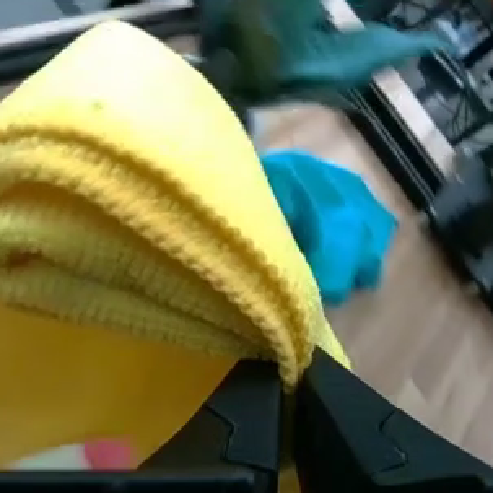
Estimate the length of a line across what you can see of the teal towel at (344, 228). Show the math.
True size ≈ 14.3 cm
Edges: (310, 155), (371, 286)
Size in the image = √((371 − 310)² + (286 − 155)²) = 145 px
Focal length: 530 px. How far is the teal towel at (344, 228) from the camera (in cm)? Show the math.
Distance from the camera = focal length × true size ÷ size in the image = 530 × 14.3 ÷ 145 = 52.3 cm
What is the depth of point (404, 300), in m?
0.568
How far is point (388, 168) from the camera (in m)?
0.651
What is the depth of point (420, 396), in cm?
52.4
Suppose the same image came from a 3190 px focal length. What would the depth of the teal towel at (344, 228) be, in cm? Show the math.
Distance from the camera = focal length × true size ÷ size in the image = 3190 × 14.3 ÷ 145 = 314.6 cm
